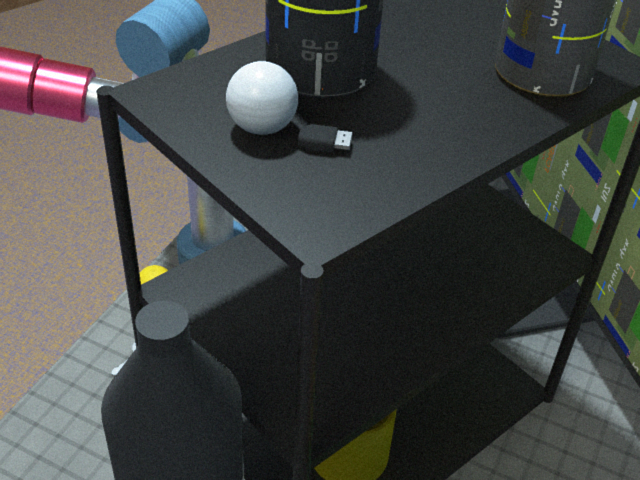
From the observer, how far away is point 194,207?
900 mm

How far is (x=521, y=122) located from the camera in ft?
1.793

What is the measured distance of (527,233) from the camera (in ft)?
2.436

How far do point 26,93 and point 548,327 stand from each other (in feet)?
2.110

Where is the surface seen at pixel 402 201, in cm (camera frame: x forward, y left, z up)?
(48.5, -4.6, 2.2)

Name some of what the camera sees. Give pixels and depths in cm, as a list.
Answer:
- plug (323, 138): 50.9 cm

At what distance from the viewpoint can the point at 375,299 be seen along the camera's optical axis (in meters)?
0.678

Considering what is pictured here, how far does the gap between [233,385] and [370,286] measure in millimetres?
176

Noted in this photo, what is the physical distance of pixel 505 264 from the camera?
713 millimetres

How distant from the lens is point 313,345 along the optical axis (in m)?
0.474

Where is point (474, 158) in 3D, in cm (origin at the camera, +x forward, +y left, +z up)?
(51.7, -9.2, 4.9)

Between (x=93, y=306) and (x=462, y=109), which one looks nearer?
(x=462, y=109)

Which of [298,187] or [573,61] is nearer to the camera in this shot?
[298,187]

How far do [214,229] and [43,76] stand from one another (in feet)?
0.951

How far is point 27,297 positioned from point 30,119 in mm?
782

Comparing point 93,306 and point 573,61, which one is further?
point 93,306

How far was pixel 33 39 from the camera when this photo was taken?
3.081 metres

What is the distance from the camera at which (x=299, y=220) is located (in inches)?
18.47
